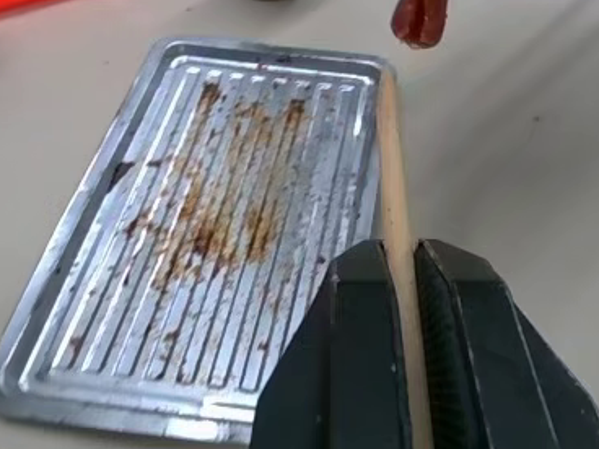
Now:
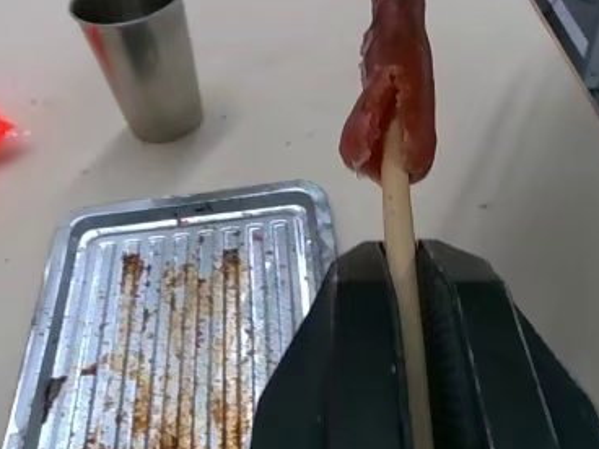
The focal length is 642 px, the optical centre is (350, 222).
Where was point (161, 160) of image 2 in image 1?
[258, 14]
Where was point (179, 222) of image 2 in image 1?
[260, 67]
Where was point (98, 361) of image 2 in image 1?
[163, 159]
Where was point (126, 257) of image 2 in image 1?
[206, 85]
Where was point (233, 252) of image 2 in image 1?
[300, 102]
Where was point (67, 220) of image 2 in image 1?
[164, 42]
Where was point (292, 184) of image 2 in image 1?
[367, 58]
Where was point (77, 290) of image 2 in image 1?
[159, 100]
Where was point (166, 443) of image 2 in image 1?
[204, 232]
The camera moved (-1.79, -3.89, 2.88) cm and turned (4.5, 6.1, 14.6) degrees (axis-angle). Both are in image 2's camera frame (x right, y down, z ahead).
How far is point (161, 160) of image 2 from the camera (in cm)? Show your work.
Match in image 1: (258, 14)
Lens distortion: small
Without the rotation = (258, 14) rotated by (-4.5, -6.1, -14.6) degrees = (146, 102)
Shift in y = 102 − 160 = -58 px
Pixels from centre = 102 − 222 = -120 px
Depth = (focal length × move down − pixels from centre × move ahead) ÷ shift = (642 × (-3.89) − (-120) × 2.88) ÷ (-58) = (-2497.38 − (-345.6)) ÷ (-58) = -2151.78 ÷ (-58) = 37.1 cm
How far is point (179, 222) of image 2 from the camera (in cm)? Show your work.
Match in image 1: (260, 67)
Lens distortion: small
Without the rotation = (260, 67) rotated by (-4.5, -6.1, -14.6) degrees = (161, 152)
Shift in y = 152 − 222 = -70 px
Pixels from centre = 152 − 222 = -70 px
Depth = (focal length × move down − pixels from centre × move ahead) ÷ shift = (642 × (-3.89) − (-70) × 2.88) ÷ (-70) = (-2497.38 − (-201.6)) ÷ (-70) = -2295.78 ÷ (-70) = 32.8 cm
